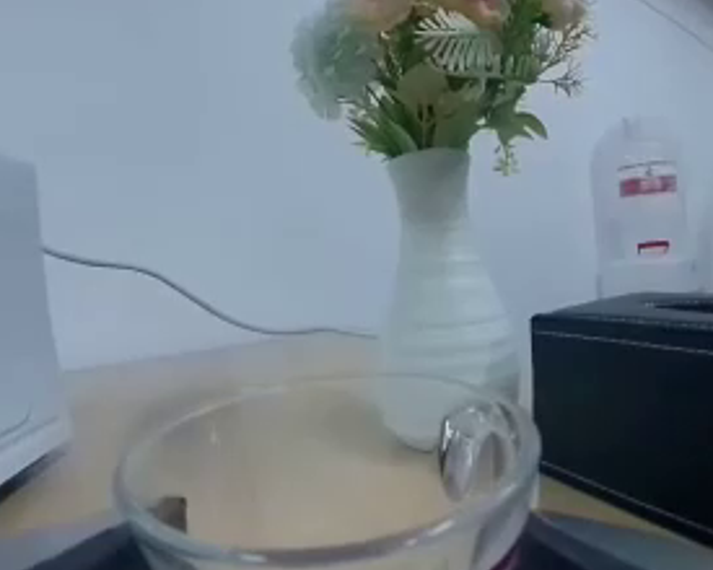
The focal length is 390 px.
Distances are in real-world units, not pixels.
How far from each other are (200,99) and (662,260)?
4.747ft

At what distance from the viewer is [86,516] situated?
0.182m

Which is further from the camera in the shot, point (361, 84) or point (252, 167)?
point (252, 167)

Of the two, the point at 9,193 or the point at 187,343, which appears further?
the point at 187,343

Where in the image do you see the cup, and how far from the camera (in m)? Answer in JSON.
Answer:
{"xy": [335, 566], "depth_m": 0.048}

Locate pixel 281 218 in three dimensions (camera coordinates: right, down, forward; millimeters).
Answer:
(-177, -159, 913)

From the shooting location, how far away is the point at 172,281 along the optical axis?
819mm

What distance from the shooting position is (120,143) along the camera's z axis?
0.780 m

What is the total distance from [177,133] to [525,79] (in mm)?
841

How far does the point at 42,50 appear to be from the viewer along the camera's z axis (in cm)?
70.3

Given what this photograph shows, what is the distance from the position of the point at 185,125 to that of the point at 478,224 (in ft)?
2.732

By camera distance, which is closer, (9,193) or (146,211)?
(9,193)

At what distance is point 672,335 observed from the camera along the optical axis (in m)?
0.146

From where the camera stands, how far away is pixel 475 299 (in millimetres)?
245

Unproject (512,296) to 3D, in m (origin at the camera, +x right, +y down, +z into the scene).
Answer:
(0.486, 0.032, 1.182)

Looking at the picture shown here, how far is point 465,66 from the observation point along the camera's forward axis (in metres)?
0.181

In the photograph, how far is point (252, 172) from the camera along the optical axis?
2.921 ft

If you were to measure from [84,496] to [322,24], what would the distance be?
13.10 inches
